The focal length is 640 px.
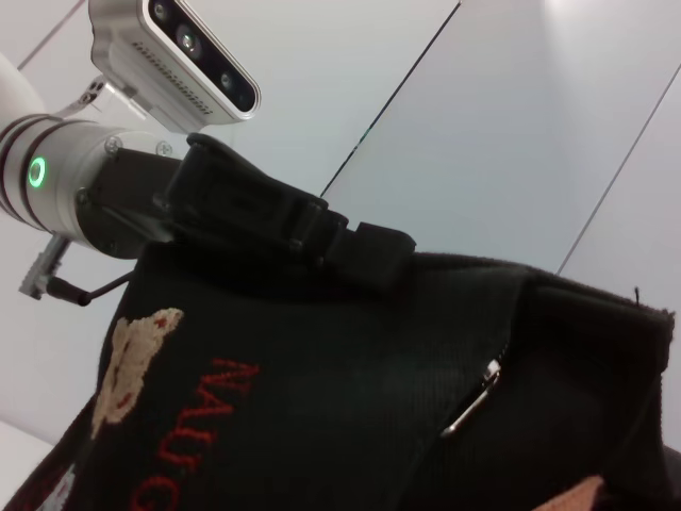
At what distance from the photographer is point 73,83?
2.257 feet

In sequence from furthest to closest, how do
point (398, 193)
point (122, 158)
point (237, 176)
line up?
point (398, 193), point (122, 158), point (237, 176)

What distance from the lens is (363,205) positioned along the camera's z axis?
33.49 inches

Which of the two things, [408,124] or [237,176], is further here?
[408,124]

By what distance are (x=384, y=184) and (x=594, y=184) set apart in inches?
10.20

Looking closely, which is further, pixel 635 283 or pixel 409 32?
pixel 409 32

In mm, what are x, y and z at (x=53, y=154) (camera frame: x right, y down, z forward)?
(-120, -42, 267)

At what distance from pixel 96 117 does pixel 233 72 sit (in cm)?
6.8

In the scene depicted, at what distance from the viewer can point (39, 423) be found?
0.765m

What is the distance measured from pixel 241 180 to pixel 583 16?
810 millimetres

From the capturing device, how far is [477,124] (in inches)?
33.17

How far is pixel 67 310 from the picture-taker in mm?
749

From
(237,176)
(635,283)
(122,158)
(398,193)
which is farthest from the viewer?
(398,193)

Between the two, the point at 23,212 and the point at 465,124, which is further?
the point at 465,124

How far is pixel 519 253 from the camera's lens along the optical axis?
0.730 metres

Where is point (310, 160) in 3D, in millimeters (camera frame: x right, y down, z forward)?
(-51, -132, 877)

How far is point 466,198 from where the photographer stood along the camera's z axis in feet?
2.607

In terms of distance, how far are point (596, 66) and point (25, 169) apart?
72.8 centimetres

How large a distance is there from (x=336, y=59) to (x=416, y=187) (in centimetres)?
20.4

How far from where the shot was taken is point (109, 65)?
29.7 centimetres

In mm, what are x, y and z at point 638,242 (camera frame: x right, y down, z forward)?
(307, -16, 685)

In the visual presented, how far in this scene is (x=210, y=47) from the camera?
1.001 feet
